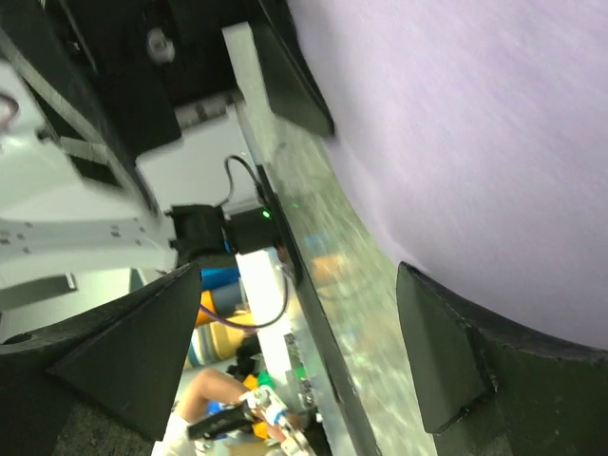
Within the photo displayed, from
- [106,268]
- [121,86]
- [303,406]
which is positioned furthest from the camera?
[303,406]

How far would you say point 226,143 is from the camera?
760mm

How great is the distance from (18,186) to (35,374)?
0.318 meters

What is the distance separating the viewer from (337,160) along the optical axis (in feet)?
0.667

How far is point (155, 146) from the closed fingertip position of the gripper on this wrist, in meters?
0.124

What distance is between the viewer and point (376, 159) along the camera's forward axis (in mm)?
155

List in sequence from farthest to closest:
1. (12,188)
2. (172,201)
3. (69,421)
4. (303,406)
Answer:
(303,406) → (172,201) → (12,188) → (69,421)

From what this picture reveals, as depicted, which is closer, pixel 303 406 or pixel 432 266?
pixel 432 266

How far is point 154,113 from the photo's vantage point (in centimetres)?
20.7

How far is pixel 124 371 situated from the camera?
8.9cm

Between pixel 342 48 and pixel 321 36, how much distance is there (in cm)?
2.2

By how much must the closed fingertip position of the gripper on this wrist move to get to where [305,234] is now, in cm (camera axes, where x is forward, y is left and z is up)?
(22.8, 0.1, 1.0)

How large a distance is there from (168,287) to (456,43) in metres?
0.105

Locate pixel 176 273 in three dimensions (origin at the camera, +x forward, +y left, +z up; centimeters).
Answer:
(13.1, 4.8, -1.7)

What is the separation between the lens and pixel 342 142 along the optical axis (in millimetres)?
188

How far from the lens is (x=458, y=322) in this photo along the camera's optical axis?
8.8 centimetres

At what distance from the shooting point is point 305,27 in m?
0.183

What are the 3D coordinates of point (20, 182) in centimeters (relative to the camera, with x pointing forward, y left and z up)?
(30.2, 23.9, 3.5)

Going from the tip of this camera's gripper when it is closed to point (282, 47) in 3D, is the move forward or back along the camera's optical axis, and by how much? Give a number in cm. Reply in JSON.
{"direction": "forward", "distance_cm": 3.6}

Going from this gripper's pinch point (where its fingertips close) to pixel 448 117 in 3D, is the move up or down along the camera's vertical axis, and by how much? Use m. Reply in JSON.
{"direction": "up", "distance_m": 0.048}

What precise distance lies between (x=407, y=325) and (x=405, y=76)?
0.084 metres

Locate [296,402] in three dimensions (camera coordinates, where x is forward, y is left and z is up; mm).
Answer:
(1060, 42, -503)

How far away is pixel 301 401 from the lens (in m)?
1.014

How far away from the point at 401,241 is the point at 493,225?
6.0cm

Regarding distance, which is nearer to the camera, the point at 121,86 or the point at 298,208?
the point at 121,86

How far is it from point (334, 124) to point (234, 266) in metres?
0.355

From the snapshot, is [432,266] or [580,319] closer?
[580,319]
